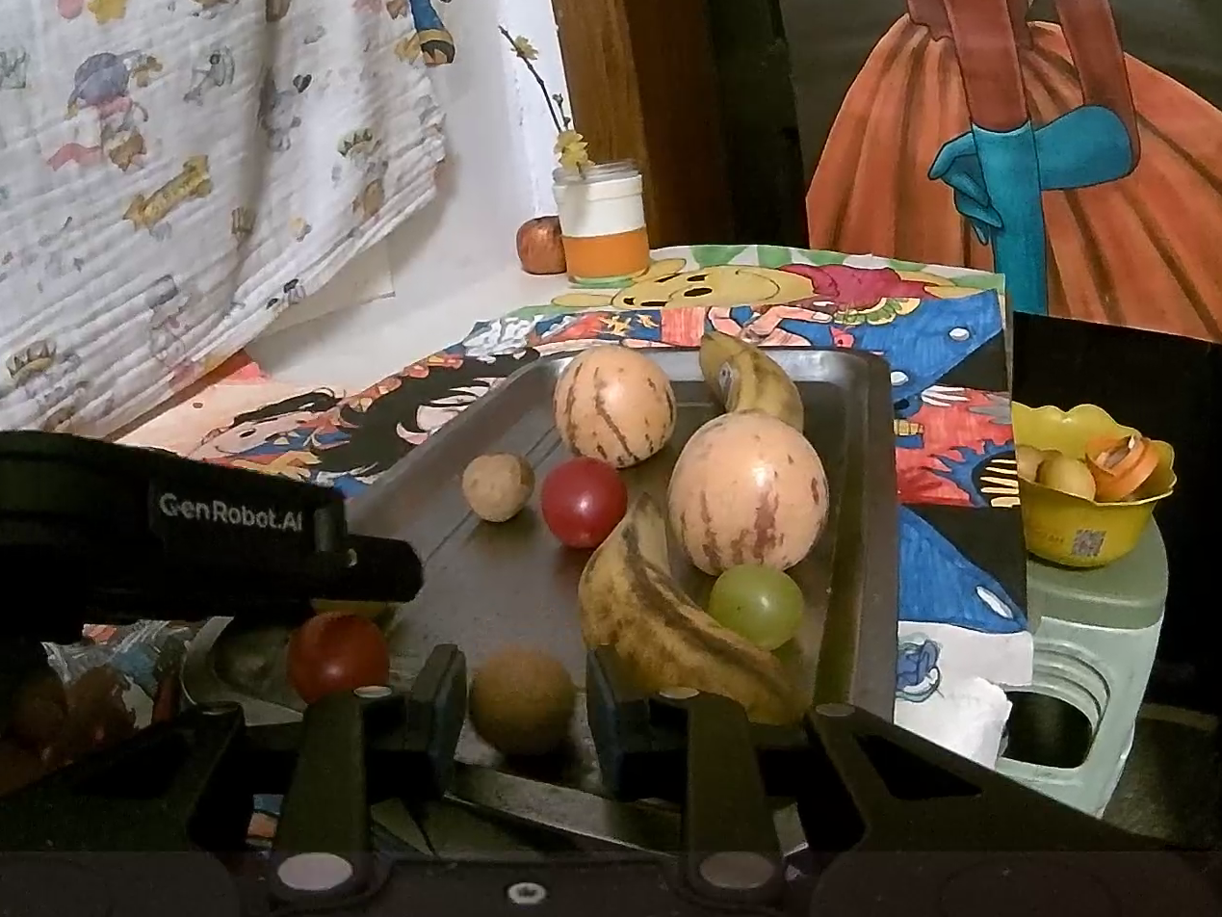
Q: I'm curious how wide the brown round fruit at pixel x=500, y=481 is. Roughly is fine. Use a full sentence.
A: For the brown round fruit at pixel x=500, y=481, the width is 3 cm.
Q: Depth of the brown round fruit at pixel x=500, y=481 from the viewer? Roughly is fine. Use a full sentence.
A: From the look of it, the brown round fruit at pixel x=500, y=481 is 28 cm from the camera.
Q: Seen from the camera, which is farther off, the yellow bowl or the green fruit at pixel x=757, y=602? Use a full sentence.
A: Measured from the camera, the farther of the yellow bowl and the green fruit at pixel x=757, y=602 is the yellow bowl.
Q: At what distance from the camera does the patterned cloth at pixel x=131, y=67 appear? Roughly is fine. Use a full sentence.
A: The distance between the lens and the patterned cloth at pixel x=131, y=67 is 37 cm.
